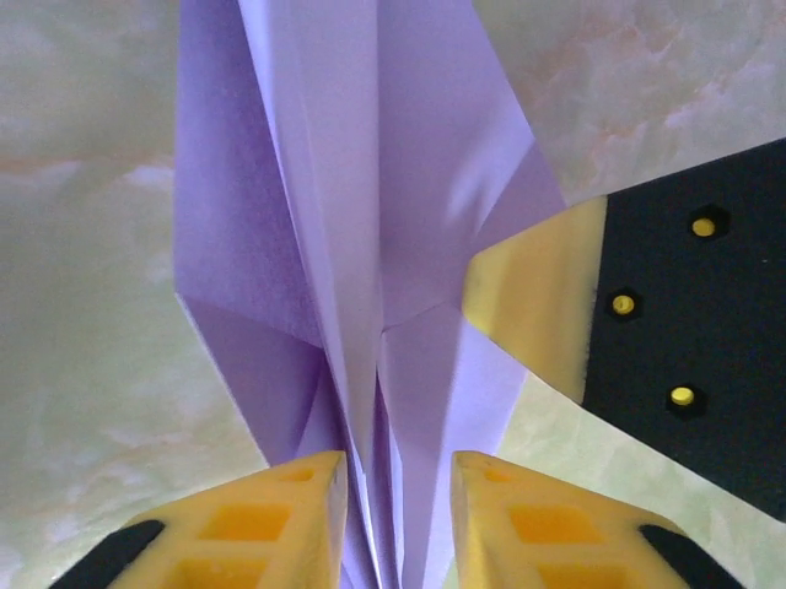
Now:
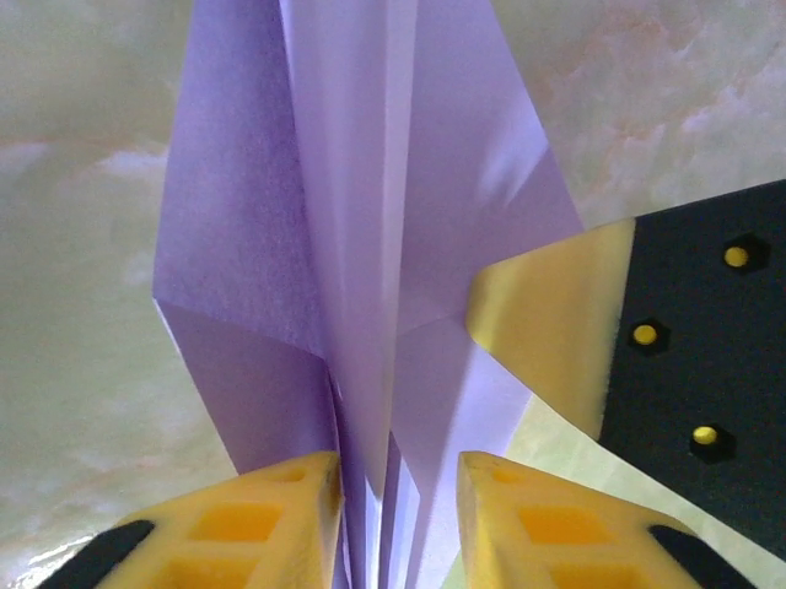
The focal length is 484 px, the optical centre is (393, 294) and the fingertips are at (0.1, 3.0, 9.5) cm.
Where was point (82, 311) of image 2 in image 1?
[113, 304]
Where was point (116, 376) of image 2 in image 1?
[142, 361]
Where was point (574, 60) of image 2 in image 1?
[552, 67]
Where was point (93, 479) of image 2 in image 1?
[124, 453]
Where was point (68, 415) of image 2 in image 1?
[101, 396]
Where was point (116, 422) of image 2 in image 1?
[142, 403]
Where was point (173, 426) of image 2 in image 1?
[192, 407]
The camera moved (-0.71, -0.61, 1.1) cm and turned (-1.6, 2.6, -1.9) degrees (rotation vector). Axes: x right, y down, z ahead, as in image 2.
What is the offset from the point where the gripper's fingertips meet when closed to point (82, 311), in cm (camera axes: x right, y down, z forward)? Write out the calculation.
Same point in image 1: (113, 304)
Lens distortion: small
With the camera's turn undone = (113, 304) rotated by (1.6, -2.6, 1.9) degrees = (83, 281)
Shift in y = 281 − 311 = -30 px
Pixels from centre = 281 − 294 = -13 px
Depth = (focal length × move down − pixels from centre × move ahead) ÷ shift = (484 × (-0.61) − (-13) × 1.1) ÷ (-30) = (-295.24 − (-14.3)) ÷ (-30) = -280.94 ÷ (-30) = 9.4 cm
Right of the camera = (x − centre x) × depth ÷ focal length = (82 − 393) × 9.4 ÷ 484 = -6.0 cm
Down from the camera = (y − centre y) × depth ÷ focal length = (311 − 294) × 9.4 ÷ 484 = 0.3 cm
Offset = (right, down, depth) − fingertips = (-6.0, 0.3, 9.4) − (0.1, 3.0, 9.5) = (-6.1, -2.7, -0.1) cm
If I closed now, would that point be between the fingertips? no
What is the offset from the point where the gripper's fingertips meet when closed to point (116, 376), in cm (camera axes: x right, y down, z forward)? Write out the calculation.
Same point in image 1: (142, 361)
Lens distortion: small
With the camera's turn undone = (142, 361) rotated by (1.6, -2.6, 1.9) degrees = (112, 340)
Shift in y = 340 − 376 = -36 px
Pixels from centre = 340 − 294 = 46 px
Depth = (focal length × move down − pixels from centre × move ahead) ÷ shift = (484 × (-0.61) − 46 × 1.1) ÷ (-36) = (-295.24 − 50.6) ÷ (-36) = -345.84 ÷ (-36) = 9.6 cm
Right of the camera = (x − centre x) × depth ÷ focal length = (116 − 393) × 9.6 ÷ 484 = -5.5 cm
Down from the camera = (y − centre y) × depth ÷ focal length = (376 − 294) × 9.6 ÷ 484 = 1.6 cm
Offset = (right, down, depth) − fingertips = (-5.5, 1.6, 9.6) − (0.1, 3.0, 9.5) = (-5.6, -1.4, 0.1) cm
If I closed now, would that point be between the fingertips? no
